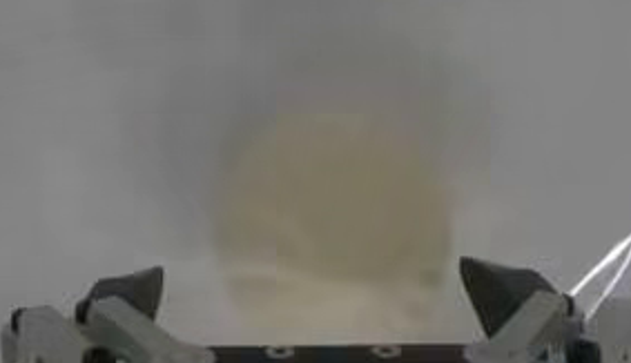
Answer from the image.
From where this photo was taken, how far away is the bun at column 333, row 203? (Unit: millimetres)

The camera is separated from the bun at column 333, row 203 by 259 millimetres.

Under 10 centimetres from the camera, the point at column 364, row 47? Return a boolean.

false

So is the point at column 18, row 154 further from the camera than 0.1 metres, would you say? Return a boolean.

true

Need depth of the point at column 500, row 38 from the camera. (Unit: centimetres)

From the lens, the point at column 500, row 38 is about 26.1 centimetres away.

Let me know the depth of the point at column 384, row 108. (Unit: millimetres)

The camera is separated from the point at column 384, row 108 by 255 millimetres.

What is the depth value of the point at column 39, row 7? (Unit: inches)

From the viewpoint of this photo, the point at column 39, row 7 is 8.4 inches away.

